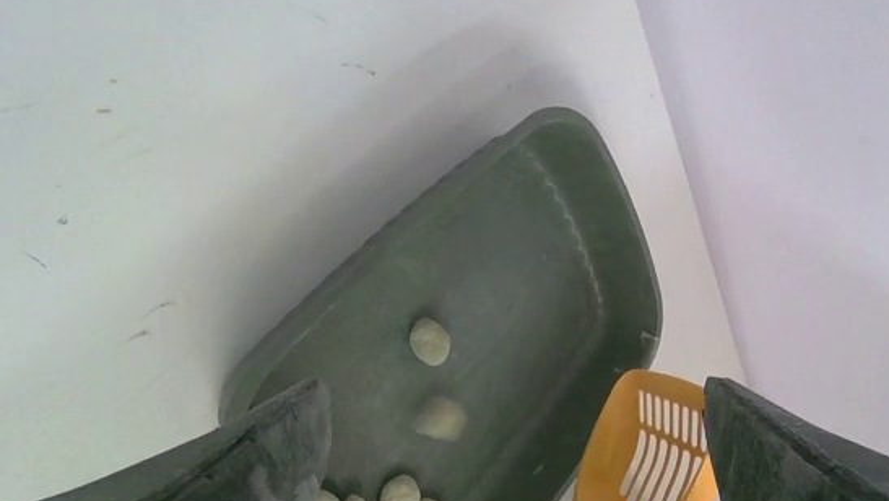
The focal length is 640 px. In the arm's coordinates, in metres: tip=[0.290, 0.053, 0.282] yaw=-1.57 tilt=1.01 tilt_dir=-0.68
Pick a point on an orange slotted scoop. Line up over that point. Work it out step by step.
Orange slotted scoop: pixel (644, 493)
Where the gripper would land: (167, 299)
Gap right in the picture ~ 0.194 m
Gap up in the picture ~ -0.119 m
Picture right, in the arm's axes = (cos(yaw), sin(yaw)) = (cos(-1.57), sin(-1.57)) = (0.001, -1.000)
Picture up, in the arm's axes = (-sin(yaw), cos(yaw)) = (1.000, 0.001)
Move = gap right * picture right + gap up * picture up = 0.194 * (0.001, -1.000) + (-0.119) * (1.000, 0.001) = (-0.119, -0.194) m
Target = tip + move = (0.290, 0.053) + (-0.119, -0.194) = (0.171, -0.141) m
Length of the move = sqrt((-0.119)**2 + (-0.194)**2) = 0.228 m
Already lined up (within 0.02 m)? 0.228 >= 0.02, so no
